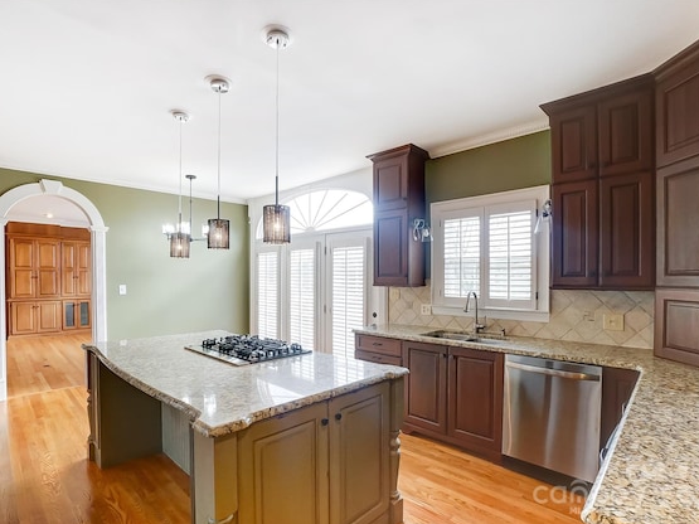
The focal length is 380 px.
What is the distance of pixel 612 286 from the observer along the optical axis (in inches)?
97.9

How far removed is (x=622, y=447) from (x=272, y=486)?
1.29 meters

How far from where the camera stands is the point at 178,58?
7.11ft

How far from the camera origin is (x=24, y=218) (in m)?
7.76

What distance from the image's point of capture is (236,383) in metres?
1.87

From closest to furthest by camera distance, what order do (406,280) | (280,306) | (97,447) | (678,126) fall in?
(678,126)
(97,447)
(406,280)
(280,306)

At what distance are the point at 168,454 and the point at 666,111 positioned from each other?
4110 millimetres

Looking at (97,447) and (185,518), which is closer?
(185,518)

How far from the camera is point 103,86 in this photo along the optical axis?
2.47 meters

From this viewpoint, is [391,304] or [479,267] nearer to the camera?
[479,267]

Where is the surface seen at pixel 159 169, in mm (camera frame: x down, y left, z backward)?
(-1065, 2187, -4421)

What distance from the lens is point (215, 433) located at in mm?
1341

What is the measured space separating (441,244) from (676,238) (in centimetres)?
181

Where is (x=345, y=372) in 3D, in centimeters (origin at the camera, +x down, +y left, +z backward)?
(60, 2, -207)

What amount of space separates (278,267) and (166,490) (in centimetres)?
334

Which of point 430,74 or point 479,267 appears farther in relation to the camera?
point 479,267

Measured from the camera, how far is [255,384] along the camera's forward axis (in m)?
1.84

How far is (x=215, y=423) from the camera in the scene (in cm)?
137

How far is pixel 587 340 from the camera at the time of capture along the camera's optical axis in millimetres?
2854

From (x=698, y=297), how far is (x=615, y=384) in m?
0.66

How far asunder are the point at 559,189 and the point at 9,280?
32.1 ft

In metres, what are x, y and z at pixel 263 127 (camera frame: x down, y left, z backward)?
(-1.11, 0.71, -3.18)

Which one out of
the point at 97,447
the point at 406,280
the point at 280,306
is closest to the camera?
the point at 97,447
